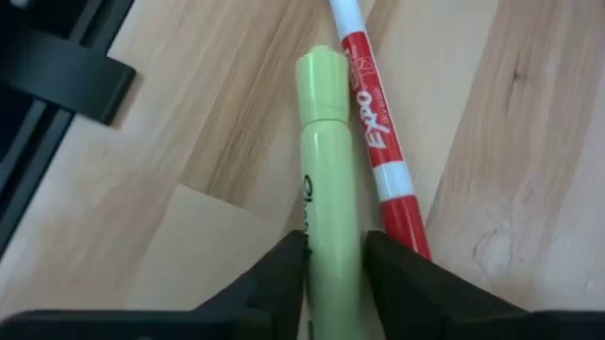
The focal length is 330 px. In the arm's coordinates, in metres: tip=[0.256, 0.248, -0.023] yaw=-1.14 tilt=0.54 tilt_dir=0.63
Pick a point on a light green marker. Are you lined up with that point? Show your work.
Light green marker: at (329, 154)
Going straight down, the gripper lands at: (336, 240)
Gap right in the picture ~ -0.001 m
Gap up in the picture ~ 0.024 m
Picture right, in the arm's axes = (cos(yaw), sin(yaw)) = (cos(-1.14), sin(-1.14)) = (0.418, -0.909)
Picture up, in the arm's axes = (-sin(yaw), cos(yaw)) = (0.909, 0.418)
Move = gap right * picture right + gap up * picture up = -0.001 * (0.418, -0.909) + 0.024 * (0.909, 0.418) = (0.021, 0.011) m
Goal = tip + move = (0.256, 0.248) + (0.021, 0.011) = (0.277, 0.259) m
Distance to move = sqrt(0.021**2 + 0.011**2) = 0.024 m
Lined up (within 0.02 m)? 0.024 >= 0.02, so no
